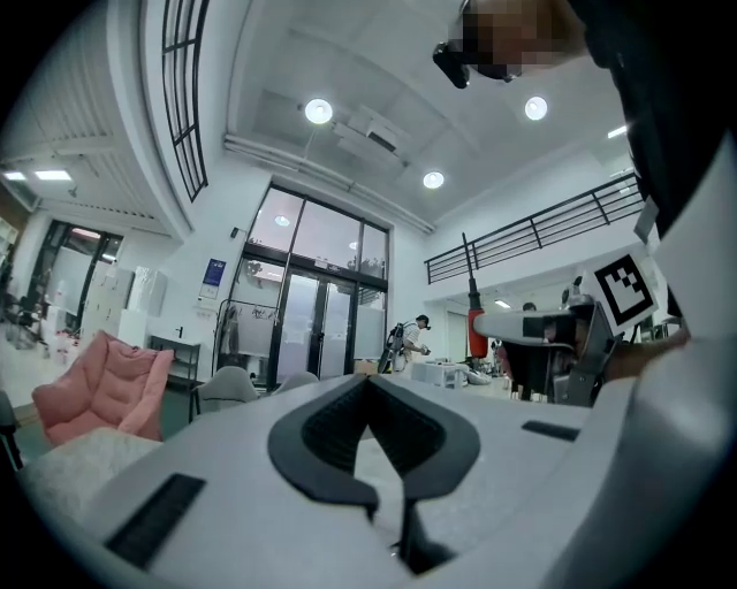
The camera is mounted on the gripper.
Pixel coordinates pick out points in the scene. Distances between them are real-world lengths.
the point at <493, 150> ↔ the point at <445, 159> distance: 4 ft
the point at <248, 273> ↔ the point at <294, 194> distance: 7 ft
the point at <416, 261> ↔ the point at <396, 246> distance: 3 ft
